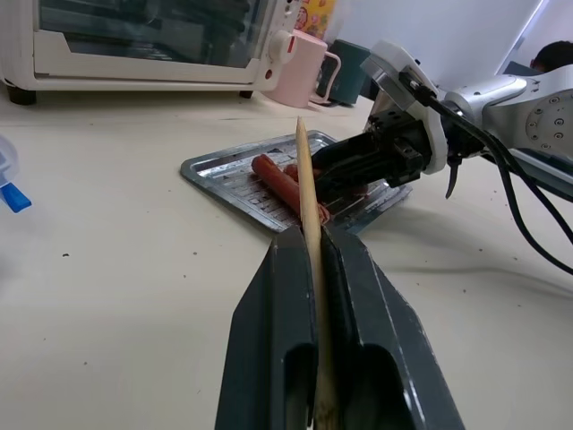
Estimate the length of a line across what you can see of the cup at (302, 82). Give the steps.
Actual size ~ 10.5 cm
Edge pixels: (291, 106), (322, 41)
Size in pixels = sqrt((322 - 291)**2 + (106 - 41)**2) = 72 px
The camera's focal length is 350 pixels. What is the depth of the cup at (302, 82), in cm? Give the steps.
Depth = focal length * actual size / size in pixels = 350 * 10.5 / 72 = 51.0 cm
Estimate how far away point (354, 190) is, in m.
0.32
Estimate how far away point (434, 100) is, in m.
0.25
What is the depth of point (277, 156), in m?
0.35
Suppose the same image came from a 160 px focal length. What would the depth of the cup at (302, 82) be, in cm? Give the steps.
Depth = focal length * actual size / size in pixels = 160 * 10.5 / 72 = 23.3 cm
